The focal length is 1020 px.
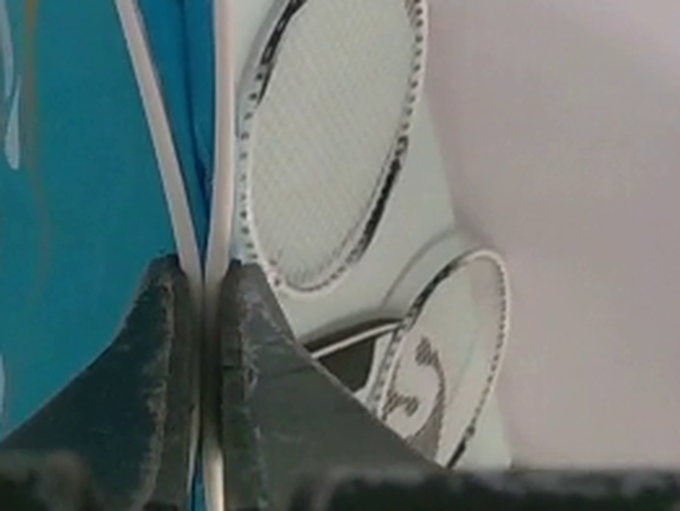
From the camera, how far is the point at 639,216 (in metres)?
0.76

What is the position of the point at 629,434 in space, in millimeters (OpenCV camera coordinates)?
(267, 165, 1003)

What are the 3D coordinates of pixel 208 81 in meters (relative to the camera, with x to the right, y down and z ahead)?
(-0.020, -0.026, 0.150)

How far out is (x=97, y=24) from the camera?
16.0cm

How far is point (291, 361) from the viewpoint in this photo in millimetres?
105

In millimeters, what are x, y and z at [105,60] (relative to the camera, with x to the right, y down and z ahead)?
(-38, -31, 159)

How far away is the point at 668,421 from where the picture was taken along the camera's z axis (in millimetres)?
952

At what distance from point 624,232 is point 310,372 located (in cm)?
70.9

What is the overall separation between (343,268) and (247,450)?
23.22 inches

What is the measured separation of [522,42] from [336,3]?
0.488 feet

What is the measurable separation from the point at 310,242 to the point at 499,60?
0.19 m

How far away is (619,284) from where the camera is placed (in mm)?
833

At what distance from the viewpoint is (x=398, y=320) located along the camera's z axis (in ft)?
2.49

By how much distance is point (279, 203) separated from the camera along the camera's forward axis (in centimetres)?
58.7

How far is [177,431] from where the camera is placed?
3.45 inches

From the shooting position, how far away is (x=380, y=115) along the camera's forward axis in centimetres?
67.8

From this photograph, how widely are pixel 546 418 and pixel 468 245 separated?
0.27 m
